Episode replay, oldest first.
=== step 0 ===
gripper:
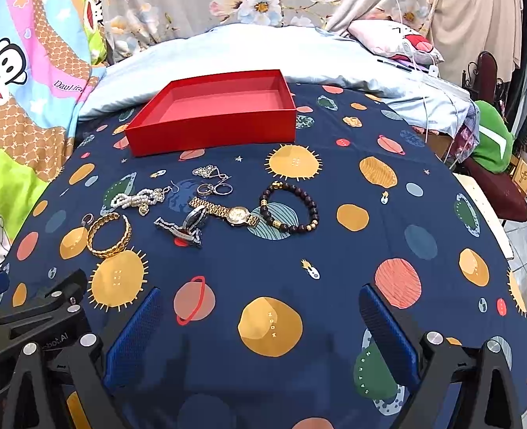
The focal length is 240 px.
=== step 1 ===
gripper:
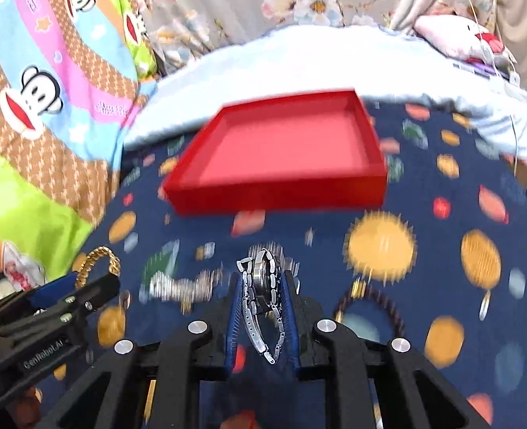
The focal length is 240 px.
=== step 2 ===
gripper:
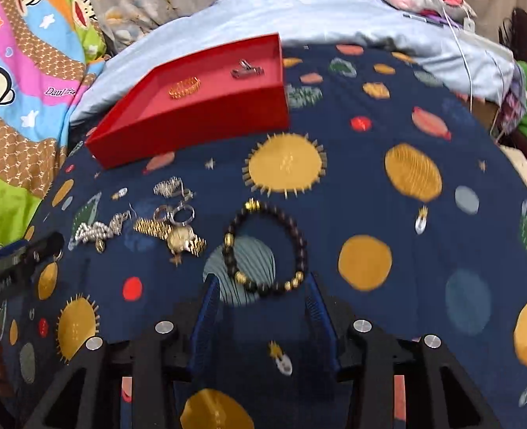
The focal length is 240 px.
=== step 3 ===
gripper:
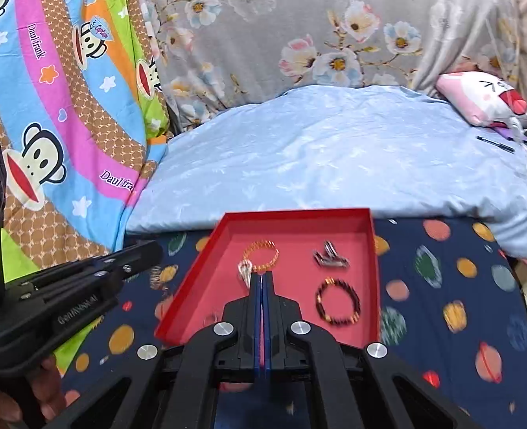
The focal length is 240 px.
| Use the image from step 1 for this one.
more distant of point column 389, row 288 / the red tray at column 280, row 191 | The red tray at column 280, row 191. |
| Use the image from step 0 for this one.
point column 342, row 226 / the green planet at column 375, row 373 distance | 138 millimetres. |
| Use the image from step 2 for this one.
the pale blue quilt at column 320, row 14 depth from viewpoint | 476 millimetres. |
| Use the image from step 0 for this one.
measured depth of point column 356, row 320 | 164 millimetres. |
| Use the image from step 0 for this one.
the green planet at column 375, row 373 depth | 134 millimetres. |
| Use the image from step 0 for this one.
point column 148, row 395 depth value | 125 millimetres. |
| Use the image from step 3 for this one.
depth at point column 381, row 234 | 346 millimetres. |
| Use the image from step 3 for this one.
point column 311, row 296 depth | 297 millimetres. |
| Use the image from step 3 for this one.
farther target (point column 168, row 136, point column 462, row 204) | Point column 168, row 136. |
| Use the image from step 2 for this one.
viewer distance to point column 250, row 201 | 183 millimetres. |
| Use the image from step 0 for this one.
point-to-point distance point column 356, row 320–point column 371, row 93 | 549 millimetres. |
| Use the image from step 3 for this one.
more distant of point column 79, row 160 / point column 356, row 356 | Point column 79, row 160. |
